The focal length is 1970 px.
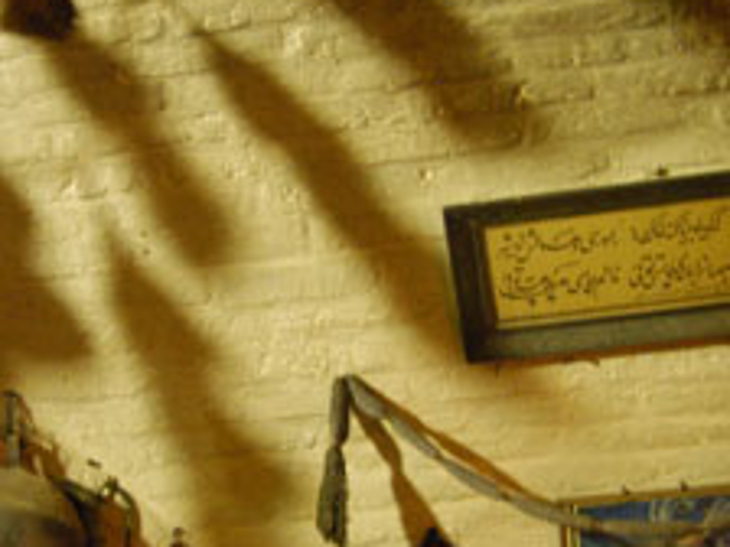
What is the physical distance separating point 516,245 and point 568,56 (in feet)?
1.36

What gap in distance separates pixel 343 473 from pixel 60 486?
2.21ft

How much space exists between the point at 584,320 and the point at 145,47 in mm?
1118

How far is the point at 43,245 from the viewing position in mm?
4251

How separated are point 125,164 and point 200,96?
219 millimetres

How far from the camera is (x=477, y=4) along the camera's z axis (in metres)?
4.19

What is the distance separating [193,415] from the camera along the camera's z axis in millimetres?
4360

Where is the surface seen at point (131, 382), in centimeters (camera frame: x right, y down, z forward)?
(-52, 24, 434)

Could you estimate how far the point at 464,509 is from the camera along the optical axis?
4.44 meters

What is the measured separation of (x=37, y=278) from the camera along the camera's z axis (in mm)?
4268

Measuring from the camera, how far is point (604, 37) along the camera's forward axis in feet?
13.8

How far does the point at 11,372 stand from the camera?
14.1 ft

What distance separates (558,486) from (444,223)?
66 centimetres

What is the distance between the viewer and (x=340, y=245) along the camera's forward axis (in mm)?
4291

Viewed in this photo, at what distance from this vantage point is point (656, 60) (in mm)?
4224

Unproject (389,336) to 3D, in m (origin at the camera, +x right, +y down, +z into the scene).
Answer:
(0.05, 0.14, 4.35)

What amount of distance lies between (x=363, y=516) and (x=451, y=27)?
111 centimetres

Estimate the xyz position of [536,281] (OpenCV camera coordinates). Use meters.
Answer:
(0.37, 0.02, 4.30)
